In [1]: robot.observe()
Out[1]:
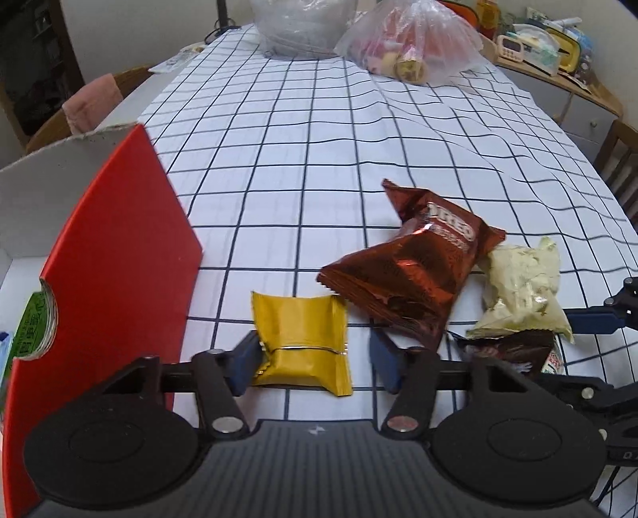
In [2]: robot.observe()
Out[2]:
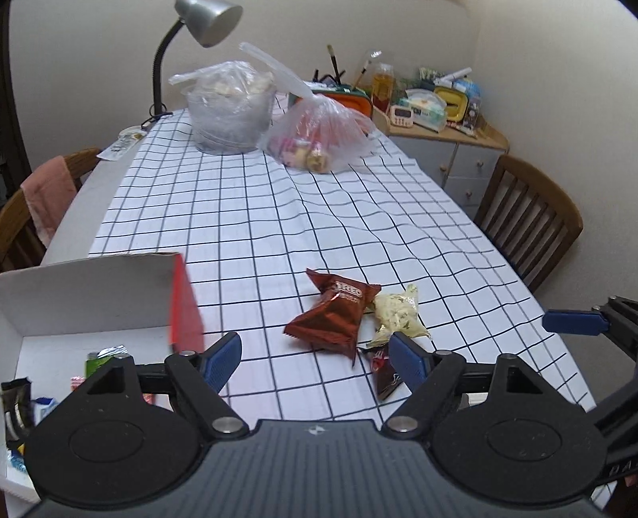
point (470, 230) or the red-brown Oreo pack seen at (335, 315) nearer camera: red-brown Oreo pack seen at (335, 315)
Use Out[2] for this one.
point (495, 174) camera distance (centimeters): 98
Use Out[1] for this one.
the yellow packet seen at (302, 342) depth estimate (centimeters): 15
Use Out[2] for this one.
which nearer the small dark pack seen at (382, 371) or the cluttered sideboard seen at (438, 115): small dark pack
